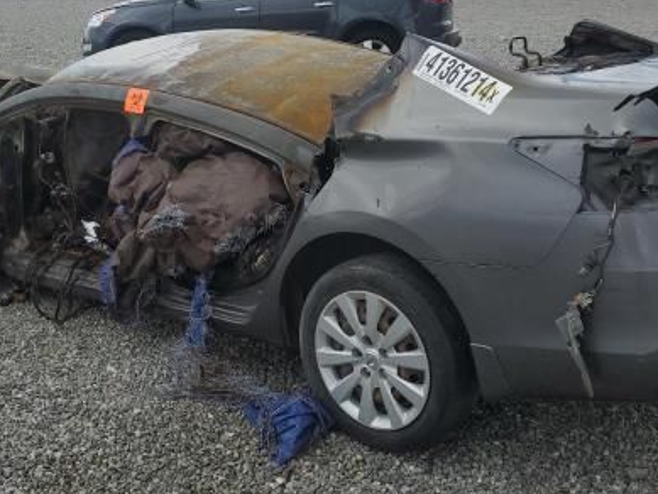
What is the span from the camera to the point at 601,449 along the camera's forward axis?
3.14 m

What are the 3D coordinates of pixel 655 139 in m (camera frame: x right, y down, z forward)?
(0.97, -0.32, 2.59)

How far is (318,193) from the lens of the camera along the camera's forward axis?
125 inches

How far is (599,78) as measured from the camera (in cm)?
300

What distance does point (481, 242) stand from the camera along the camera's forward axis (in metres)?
2.72

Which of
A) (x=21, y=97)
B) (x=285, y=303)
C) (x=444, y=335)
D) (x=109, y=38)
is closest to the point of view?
(x=444, y=335)

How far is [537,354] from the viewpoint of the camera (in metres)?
2.70

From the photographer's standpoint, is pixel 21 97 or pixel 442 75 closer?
pixel 442 75

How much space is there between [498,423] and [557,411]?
249 millimetres

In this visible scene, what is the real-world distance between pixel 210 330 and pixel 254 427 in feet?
1.74

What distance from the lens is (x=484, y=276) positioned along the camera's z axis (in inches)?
108

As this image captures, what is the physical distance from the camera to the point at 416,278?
2926 millimetres

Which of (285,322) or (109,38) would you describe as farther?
(109,38)

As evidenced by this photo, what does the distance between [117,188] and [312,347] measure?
1301mm

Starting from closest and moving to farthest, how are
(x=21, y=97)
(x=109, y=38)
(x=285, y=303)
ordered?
(x=285, y=303) → (x=21, y=97) → (x=109, y=38)

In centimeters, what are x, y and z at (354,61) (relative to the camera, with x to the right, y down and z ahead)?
(12, -91, 428)

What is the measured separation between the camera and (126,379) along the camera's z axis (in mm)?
3794

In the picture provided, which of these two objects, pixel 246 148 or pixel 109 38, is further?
pixel 109 38

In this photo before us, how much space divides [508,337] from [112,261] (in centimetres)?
192

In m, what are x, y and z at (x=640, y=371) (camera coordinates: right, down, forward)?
(0.91, 0.36, 2.59)

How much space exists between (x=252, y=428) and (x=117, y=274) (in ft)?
3.22

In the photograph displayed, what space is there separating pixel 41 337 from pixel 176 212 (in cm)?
110

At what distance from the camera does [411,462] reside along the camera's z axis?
311cm
